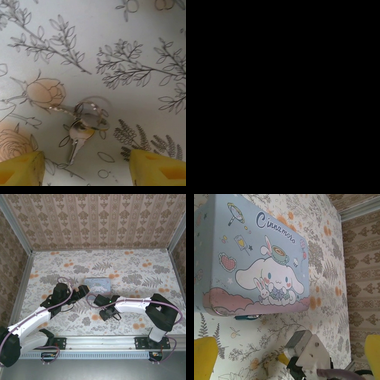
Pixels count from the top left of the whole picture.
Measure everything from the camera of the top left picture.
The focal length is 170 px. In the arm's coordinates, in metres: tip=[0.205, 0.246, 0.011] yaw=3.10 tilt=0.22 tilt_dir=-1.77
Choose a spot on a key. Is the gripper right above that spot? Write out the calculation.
Key: pixel (77, 139)
Going straight down, the gripper lands at: (87, 157)
Error right in the picture ≈ -0.005 m
Error up in the picture ≈ 0.012 m
Picture right, in the arm's axes = (cos(yaw), sin(yaw)) = (cos(3.10), sin(3.10)) = (-0.999, 0.042)
Picture up, in the arm's axes = (-sin(yaw), cos(yaw)) = (-0.042, -0.999)
Move = error right × picture right + error up × picture up = -0.005 × (-0.999, 0.042) + 0.012 × (-0.042, -0.999) = (0.004, -0.012) m
Goal = tip + move = (0.205, 0.246) + (0.004, -0.012) = (0.209, 0.234) m
Distance to move = √(0.004² + (-0.012)²) = 0.013 m
Lined up (within 0.02 m)? 0.013 < 0.02, so yes
